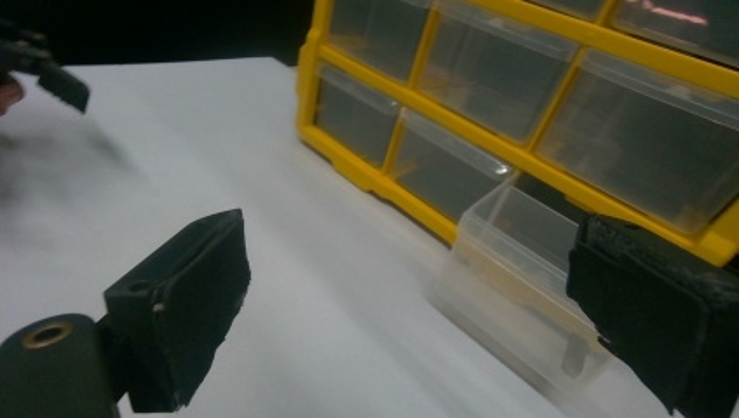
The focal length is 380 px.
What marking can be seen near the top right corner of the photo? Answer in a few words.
A pinkish-red streak of light
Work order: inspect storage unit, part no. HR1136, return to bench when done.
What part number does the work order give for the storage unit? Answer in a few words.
HR1136
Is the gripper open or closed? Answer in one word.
Open
The spot at (467, 175) or the cabinet at (539, 96), farther from camera?
the spot at (467, 175)
What's the 3D distance the cabinet at (539, 96) to the spot at (478, 302)?
15.6 centimetres
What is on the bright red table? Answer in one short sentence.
The table is white, not red, and a drawer unit stands on it.
